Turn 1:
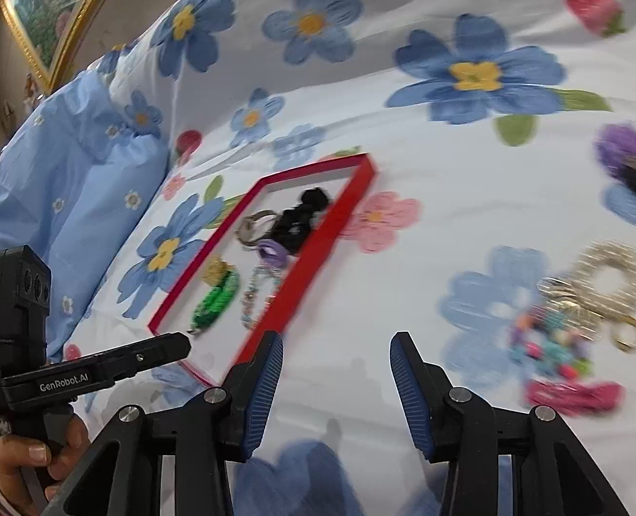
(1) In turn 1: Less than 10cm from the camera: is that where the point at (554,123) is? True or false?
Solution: false
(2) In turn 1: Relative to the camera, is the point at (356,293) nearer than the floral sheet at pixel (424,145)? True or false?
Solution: true
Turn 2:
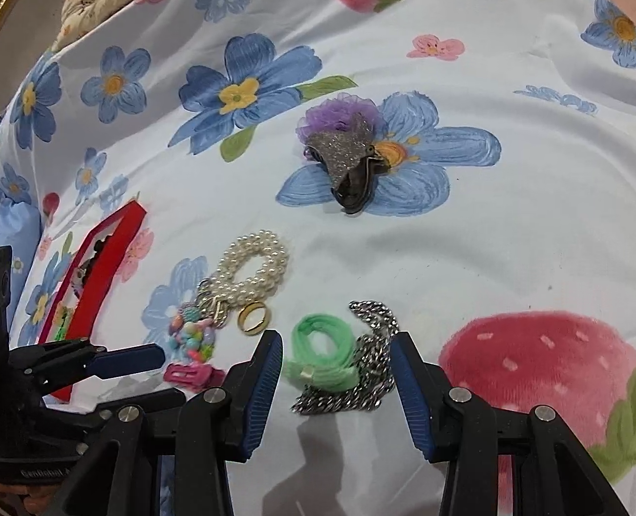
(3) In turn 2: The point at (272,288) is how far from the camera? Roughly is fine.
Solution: The depth is 19cm.
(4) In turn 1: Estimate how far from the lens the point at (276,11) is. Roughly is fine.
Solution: Estimated at 41cm.
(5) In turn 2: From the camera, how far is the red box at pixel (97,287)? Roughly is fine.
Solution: It's about 30cm away.
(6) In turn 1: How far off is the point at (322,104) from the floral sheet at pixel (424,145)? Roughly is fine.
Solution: I'd say 25cm.
